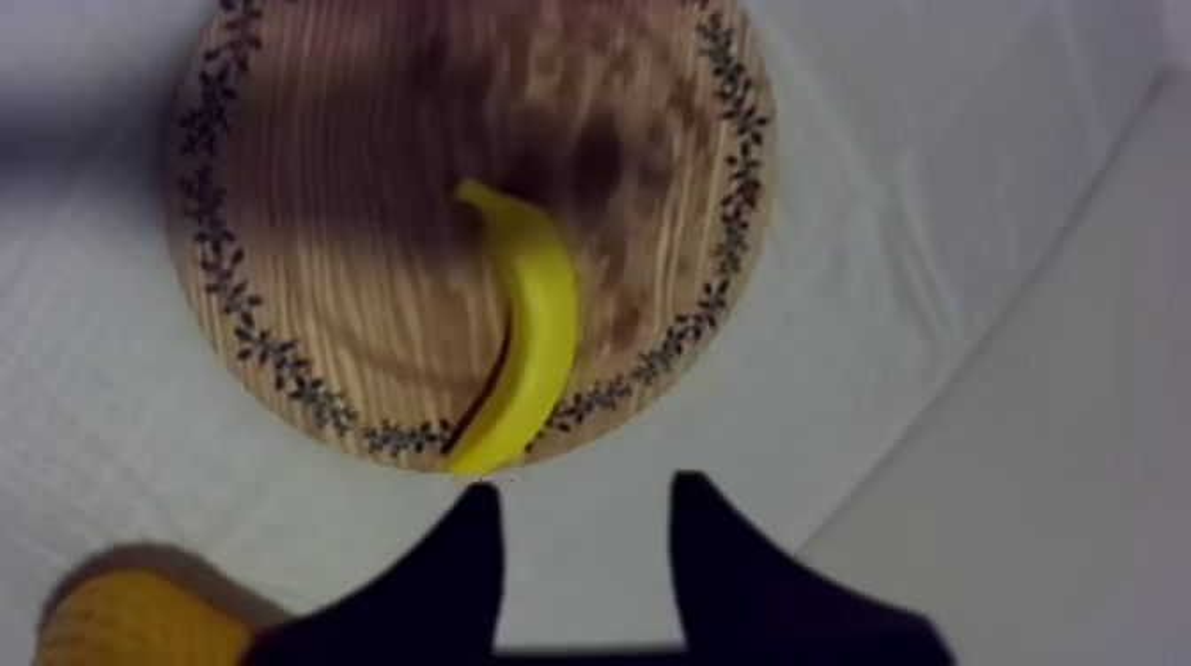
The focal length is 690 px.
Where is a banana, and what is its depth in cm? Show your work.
Pixel: (523, 241)
Endpoints: (510, 459), (518, 201)
Size in the image = √((518 - 510)² + (459 - 201)²) = 258 px
True size ≈ 12.5 cm
Depth = focal length · true size / size in the image = 690 · 12.5 / 258 = 33.4 cm
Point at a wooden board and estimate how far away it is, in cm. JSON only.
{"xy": [589, 103], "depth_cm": 31.6}
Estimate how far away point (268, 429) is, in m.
0.316
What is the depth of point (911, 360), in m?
0.499
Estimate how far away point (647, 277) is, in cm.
36.6
